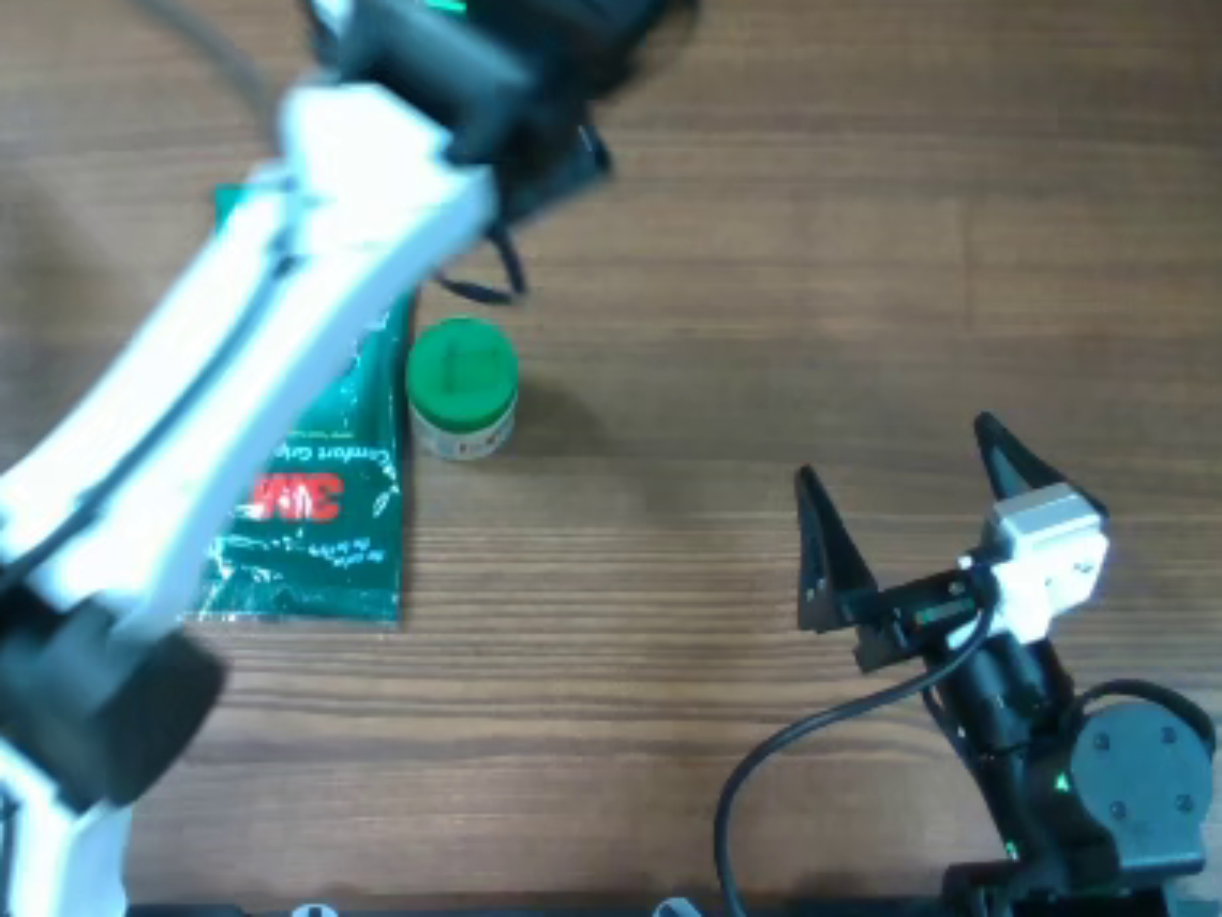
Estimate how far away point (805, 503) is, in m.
0.731
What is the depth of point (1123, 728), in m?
0.590
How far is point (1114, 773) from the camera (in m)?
0.584
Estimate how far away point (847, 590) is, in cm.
67.7
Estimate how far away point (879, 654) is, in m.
0.697
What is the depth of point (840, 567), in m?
0.685
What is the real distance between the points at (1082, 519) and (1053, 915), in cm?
18.0
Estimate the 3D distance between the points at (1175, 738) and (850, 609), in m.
0.142
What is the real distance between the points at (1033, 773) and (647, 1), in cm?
36.1
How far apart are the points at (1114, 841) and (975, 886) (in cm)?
10.5
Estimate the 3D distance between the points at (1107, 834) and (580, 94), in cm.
36.2
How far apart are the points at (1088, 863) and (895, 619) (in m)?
0.128
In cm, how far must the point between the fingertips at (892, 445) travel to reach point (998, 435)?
5.1
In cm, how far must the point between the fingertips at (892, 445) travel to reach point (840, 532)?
6.9
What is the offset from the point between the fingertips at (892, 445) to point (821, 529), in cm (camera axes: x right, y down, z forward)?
-4.5, 3.9, -3.6
